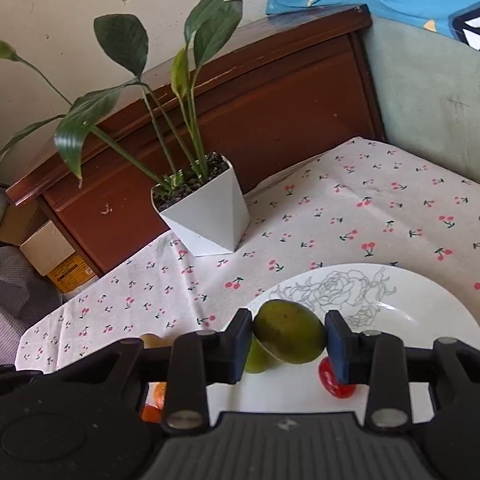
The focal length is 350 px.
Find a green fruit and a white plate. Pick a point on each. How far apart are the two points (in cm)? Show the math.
Green fruit: pixel (287, 329), depth ~ 13.3 cm
White plate: pixel (398, 302), depth ~ 23.4 cm
Gap in the image plane ~ 8.0 cm
Depth gap = 23.4 - 13.3 = 10.1 cm
Straight-line distance = sqrt(gap in the image plane**2 + depth gap**2) = sqrt(8.0**2 + 10.1**2) = 12.9 cm
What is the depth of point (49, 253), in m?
0.483
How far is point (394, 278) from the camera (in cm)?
24.5
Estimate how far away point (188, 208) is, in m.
0.323
